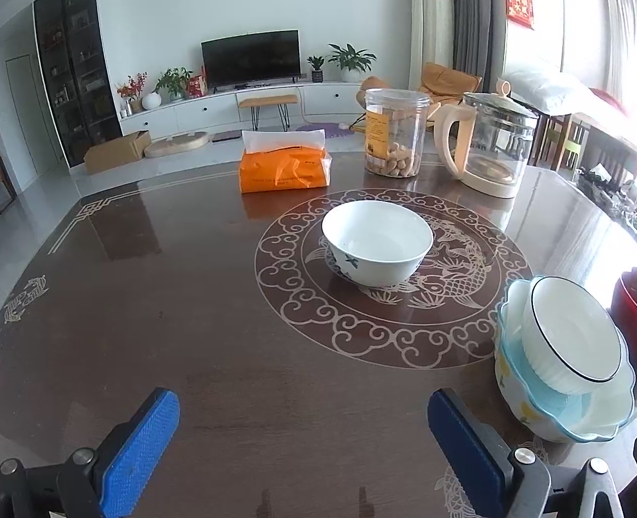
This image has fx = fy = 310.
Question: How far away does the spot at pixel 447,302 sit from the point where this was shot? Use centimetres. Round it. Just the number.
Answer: 30

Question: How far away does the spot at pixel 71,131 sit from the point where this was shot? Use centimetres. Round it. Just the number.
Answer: 226

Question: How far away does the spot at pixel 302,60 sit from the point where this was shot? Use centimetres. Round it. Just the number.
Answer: 243

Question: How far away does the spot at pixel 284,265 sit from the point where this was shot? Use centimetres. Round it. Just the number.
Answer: 35

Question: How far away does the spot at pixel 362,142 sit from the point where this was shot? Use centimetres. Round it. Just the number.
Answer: 211

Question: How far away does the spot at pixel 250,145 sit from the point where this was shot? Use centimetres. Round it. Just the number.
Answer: 48

